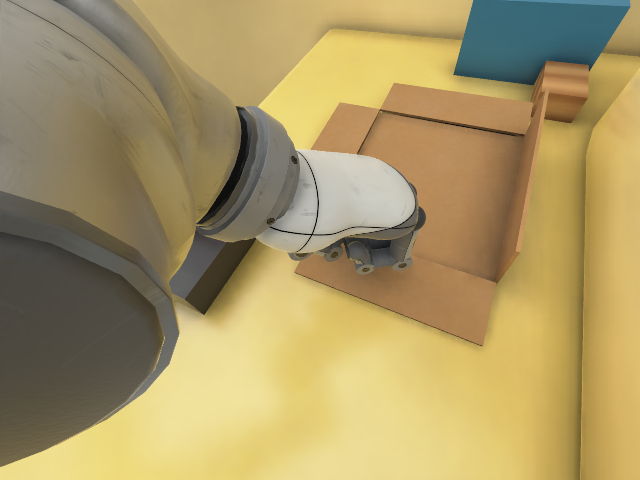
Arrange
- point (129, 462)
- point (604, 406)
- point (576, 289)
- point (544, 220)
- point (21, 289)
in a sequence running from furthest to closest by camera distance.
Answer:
1. point (544, 220)
2. point (576, 289)
3. point (129, 462)
4. point (604, 406)
5. point (21, 289)

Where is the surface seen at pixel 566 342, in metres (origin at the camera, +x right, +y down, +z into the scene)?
(0.203, 0.084, 0.244)

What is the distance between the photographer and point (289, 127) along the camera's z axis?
443mm

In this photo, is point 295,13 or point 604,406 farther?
point 295,13

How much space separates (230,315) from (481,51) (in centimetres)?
50.0

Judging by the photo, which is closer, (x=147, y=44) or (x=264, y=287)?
(x=147, y=44)

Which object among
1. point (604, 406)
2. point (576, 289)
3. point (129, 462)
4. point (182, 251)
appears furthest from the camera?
point (576, 289)

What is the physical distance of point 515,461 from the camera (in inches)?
8.09

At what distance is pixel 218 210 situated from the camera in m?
0.129

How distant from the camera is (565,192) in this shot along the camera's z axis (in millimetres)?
327

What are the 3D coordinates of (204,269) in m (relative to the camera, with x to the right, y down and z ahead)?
(-0.106, 0.027, 0.271)

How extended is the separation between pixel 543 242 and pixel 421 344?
0.167 meters

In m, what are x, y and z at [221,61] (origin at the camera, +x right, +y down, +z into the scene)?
(-0.270, -0.489, 0.811)

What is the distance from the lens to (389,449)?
0.216 meters

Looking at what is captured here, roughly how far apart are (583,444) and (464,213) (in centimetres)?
20.4

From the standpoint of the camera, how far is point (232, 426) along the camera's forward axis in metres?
0.234

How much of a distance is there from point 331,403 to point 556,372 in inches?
7.03

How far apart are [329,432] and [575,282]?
0.255 metres

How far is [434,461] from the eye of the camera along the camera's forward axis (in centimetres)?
21.0

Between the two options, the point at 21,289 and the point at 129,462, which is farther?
the point at 129,462

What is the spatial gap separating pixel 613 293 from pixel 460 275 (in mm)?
105

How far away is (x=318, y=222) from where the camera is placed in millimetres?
147

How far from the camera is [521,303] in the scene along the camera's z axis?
0.265 metres
